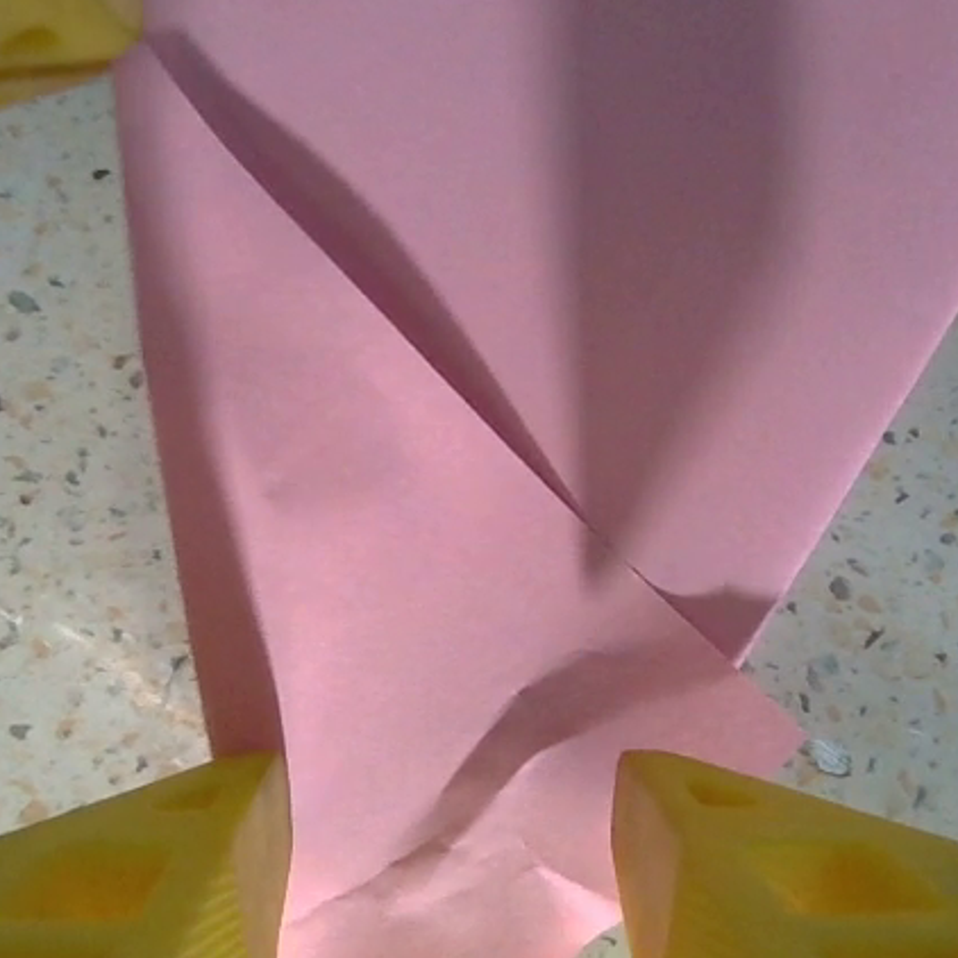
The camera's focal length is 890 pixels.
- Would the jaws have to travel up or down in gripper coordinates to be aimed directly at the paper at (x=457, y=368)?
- up
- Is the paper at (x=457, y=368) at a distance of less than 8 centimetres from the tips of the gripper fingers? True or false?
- true
